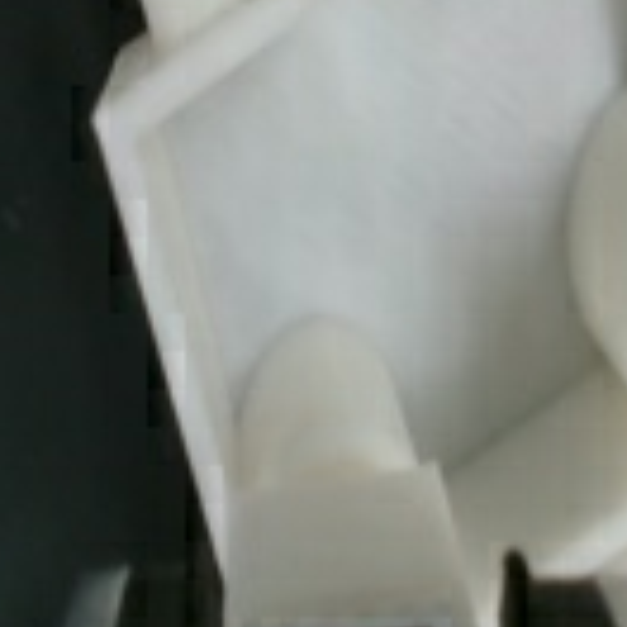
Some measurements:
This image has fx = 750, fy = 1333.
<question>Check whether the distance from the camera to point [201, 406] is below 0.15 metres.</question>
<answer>yep</answer>
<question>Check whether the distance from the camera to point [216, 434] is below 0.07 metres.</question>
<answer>nope</answer>
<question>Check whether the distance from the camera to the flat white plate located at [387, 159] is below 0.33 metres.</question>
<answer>yep</answer>
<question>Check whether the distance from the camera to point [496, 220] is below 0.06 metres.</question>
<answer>nope</answer>
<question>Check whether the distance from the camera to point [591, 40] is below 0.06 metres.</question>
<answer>nope</answer>
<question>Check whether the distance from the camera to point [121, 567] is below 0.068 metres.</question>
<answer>nope</answer>
